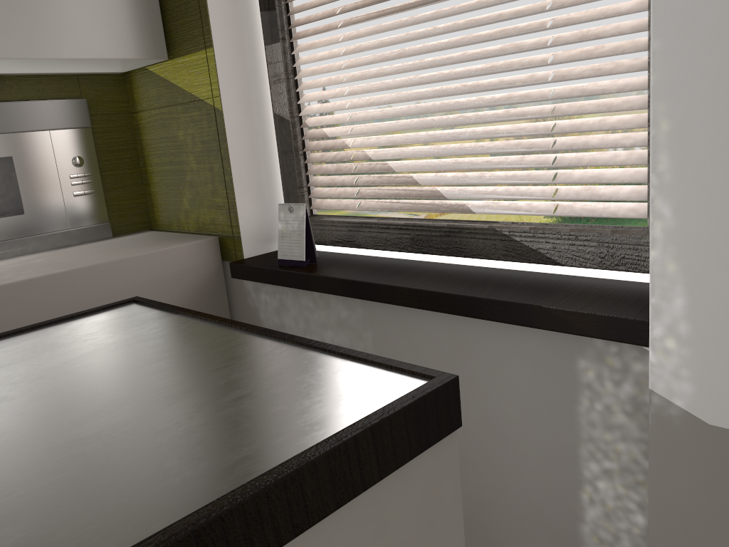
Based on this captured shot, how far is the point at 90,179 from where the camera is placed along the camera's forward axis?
2.11 meters

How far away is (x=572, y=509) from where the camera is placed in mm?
1304

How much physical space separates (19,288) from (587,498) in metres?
1.41

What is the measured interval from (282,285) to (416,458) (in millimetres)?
1199

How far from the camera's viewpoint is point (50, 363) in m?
0.77

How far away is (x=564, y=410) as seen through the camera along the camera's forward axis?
1.26 m

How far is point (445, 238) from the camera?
1.57 m

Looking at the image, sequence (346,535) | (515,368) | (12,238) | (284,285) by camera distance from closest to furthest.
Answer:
1. (346,535)
2. (515,368)
3. (284,285)
4. (12,238)

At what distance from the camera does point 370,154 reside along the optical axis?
5.69ft

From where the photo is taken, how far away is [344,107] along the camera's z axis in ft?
5.75

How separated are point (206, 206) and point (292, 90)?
464 millimetres

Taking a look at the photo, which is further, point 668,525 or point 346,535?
point 668,525

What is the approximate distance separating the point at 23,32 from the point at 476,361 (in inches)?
56.1

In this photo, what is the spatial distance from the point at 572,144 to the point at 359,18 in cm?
69

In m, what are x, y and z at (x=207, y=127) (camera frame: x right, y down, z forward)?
(-0.47, -0.44, 1.90)

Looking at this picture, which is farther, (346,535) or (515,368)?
(515,368)

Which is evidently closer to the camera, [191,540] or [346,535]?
[191,540]

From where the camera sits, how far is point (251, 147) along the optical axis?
75.5 inches

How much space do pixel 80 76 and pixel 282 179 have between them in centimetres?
77

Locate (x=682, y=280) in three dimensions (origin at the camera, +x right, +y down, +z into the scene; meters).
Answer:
(0.47, 0.01, 0.94)

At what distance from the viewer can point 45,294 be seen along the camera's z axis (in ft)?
5.31

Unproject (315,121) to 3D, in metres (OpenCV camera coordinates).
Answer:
(-0.15, -0.45, 1.86)

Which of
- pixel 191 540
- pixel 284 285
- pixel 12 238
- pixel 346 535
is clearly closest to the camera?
pixel 191 540
